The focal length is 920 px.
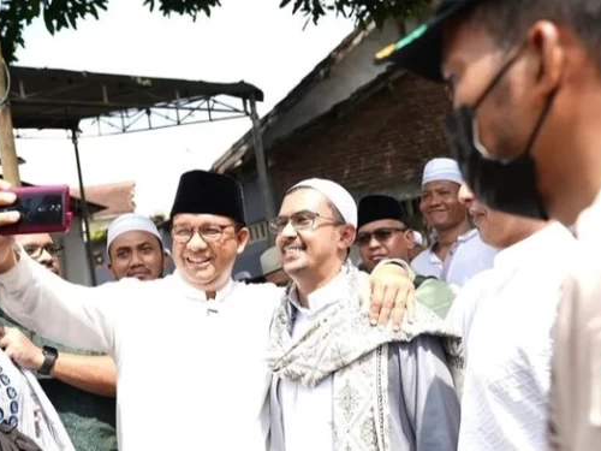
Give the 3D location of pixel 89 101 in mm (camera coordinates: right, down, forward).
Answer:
(-2988, -1753, 12950)

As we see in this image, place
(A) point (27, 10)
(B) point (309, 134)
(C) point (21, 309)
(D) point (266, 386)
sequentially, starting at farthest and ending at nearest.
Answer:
(B) point (309, 134) → (A) point (27, 10) → (D) point (266, 386) → (C) point (21, 309)

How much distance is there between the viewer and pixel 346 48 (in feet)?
47.2

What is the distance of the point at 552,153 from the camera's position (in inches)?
48.9

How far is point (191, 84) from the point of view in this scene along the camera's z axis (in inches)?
504

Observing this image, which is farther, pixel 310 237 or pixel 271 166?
pixel 271 166

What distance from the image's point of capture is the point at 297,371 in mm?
3477

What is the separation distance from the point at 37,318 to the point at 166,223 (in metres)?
12.4

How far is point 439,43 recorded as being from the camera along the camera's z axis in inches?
55.8

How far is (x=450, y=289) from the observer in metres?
3.77

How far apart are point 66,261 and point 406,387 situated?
14.9m

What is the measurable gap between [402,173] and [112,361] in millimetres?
10253

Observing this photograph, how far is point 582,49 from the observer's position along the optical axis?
3.89 feet

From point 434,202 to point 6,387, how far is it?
10.4 feet

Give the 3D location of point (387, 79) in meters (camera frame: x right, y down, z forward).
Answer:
(1.32, -2.20, 13.90)

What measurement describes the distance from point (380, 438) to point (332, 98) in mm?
12055

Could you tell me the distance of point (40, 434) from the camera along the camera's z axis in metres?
3.43

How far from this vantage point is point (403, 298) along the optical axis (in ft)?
11.1

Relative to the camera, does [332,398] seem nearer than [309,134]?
Yes

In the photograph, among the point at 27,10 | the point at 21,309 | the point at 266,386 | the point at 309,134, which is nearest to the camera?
the point at 21,309

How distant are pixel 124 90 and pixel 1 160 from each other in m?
7.90

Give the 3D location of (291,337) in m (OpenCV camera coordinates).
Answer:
(-0.04, 0.45, 3.67)

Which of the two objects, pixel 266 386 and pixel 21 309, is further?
pixel 266 386
